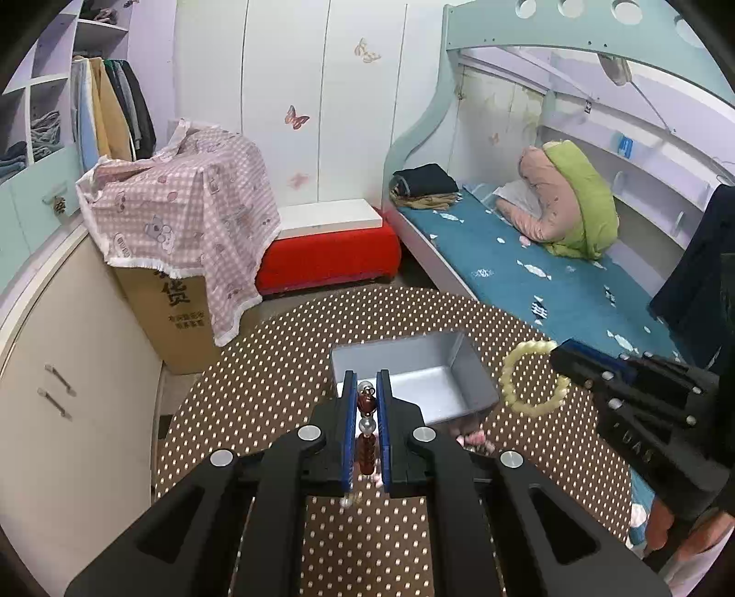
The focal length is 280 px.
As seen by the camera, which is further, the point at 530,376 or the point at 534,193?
the point at 534,193

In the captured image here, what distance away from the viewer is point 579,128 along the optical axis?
3.894ft

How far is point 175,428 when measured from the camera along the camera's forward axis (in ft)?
0.806

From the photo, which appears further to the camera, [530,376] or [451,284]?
[451,284]

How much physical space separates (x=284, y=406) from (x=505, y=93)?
6.654 ft

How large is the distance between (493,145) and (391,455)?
2.016 m

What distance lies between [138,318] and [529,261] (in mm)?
1659

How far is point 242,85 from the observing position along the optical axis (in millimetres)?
960

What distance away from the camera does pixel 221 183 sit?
0.728 metres

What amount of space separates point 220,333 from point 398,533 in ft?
2.677

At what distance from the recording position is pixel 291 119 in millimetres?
1174

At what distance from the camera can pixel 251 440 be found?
0.834 ft

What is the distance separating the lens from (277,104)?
3.581 ft

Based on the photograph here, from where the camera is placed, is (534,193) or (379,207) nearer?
(534,193)

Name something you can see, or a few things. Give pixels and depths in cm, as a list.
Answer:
- cardboard box (172, 308): 85.8 cm

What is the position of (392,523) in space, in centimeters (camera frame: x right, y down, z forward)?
(2.2, 19.5, 20.2)

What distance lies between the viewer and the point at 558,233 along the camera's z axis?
1.145 meters

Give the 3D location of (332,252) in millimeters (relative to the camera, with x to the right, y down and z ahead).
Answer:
(-178, -267, 1357)
